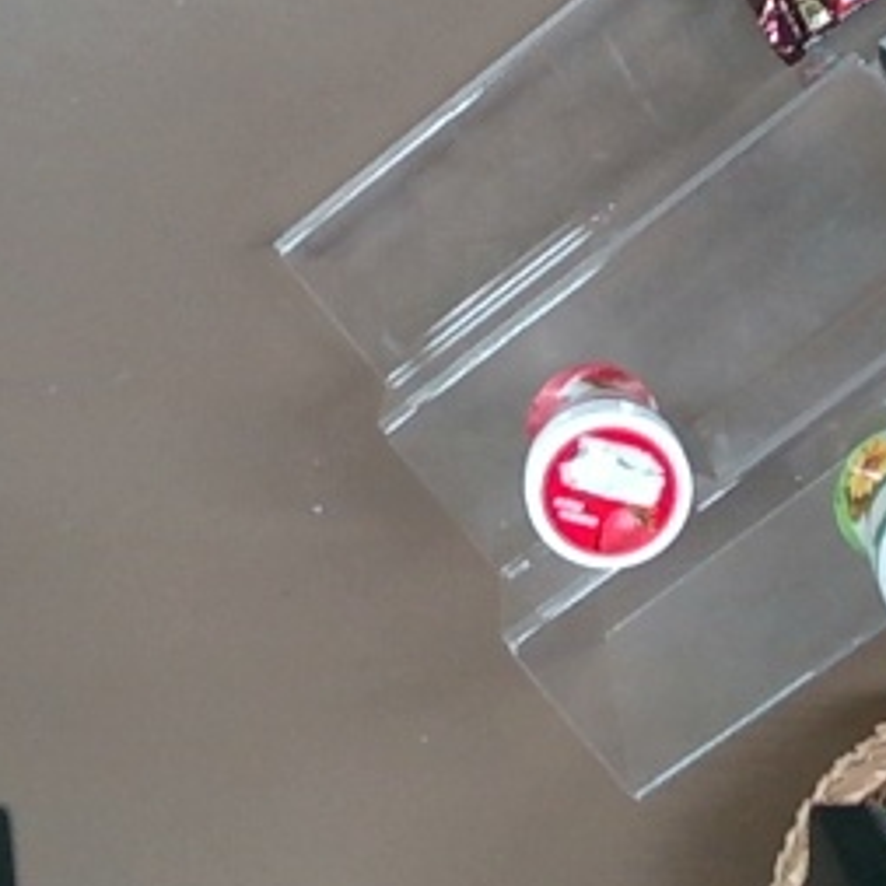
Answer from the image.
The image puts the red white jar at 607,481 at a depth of 0.40 meters.
